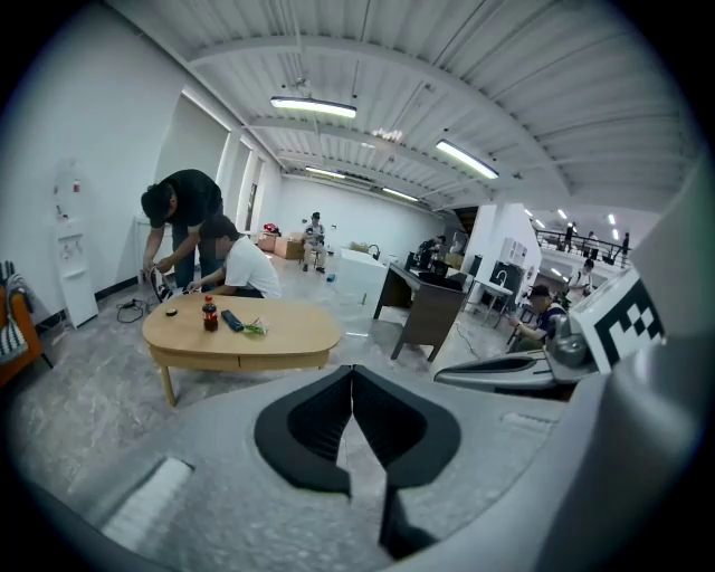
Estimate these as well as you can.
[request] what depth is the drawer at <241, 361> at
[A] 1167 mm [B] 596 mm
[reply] B
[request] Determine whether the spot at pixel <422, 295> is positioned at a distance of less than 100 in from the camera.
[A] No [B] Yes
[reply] B
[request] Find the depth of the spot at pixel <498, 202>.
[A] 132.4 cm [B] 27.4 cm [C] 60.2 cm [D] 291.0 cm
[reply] D
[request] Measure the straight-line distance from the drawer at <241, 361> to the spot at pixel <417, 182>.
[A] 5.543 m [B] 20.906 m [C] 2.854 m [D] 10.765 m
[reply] A
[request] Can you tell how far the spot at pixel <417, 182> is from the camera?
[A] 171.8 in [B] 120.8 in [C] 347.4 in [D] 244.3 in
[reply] A
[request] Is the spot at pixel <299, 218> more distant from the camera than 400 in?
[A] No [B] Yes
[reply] A
